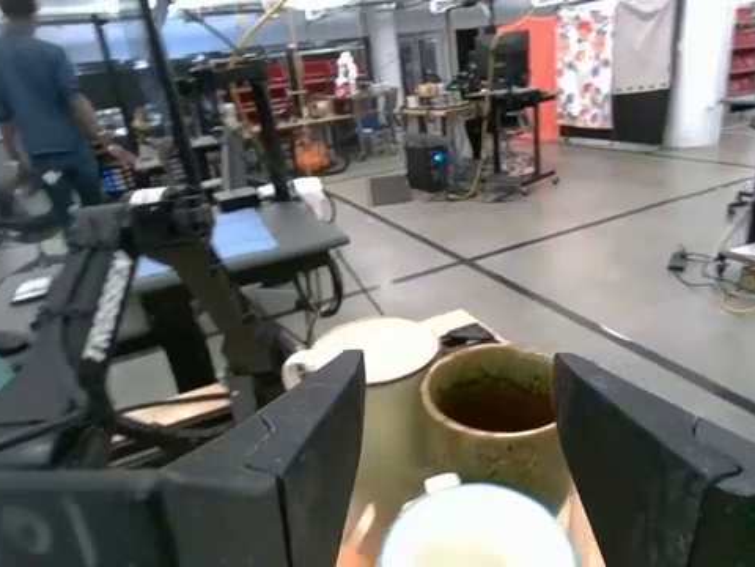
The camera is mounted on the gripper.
How far above or below the gripper's pointing line does the dark mug near (489, 405) sit in the in-hand camera?
6.0 in down

How far must I translate sideways so my jaws align with the dark mug near (489, 405)?
1.7 in to the right

Tell me how far into the scene the dark mug near (489, 405) sits, measured from the camera.
14.4 in

